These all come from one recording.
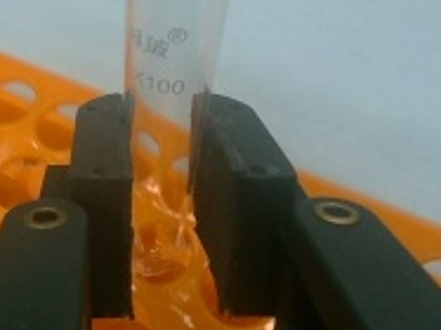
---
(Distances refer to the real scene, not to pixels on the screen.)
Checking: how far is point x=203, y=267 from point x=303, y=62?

13.1 centimetres.

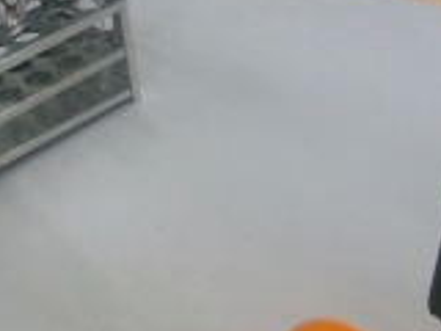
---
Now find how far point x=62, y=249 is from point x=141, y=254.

4.3 centimetres.

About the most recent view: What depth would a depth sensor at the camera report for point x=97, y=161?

35.9 centimetres.

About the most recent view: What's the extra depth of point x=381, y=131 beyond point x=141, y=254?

7.0 centimetres.

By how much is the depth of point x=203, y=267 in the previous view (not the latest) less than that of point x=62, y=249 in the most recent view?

17.3 centimetres.

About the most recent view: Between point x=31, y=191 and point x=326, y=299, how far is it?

17.3 centimetres.

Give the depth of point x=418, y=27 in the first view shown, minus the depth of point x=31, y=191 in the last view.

-9.1 centimetres.

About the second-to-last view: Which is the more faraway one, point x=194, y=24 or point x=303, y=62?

Point x=303, y=62.

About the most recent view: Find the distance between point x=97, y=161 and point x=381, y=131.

16.5 centimetres.

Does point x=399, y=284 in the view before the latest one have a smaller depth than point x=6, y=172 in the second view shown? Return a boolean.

True

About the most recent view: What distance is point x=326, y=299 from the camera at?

28.0 centimetres.

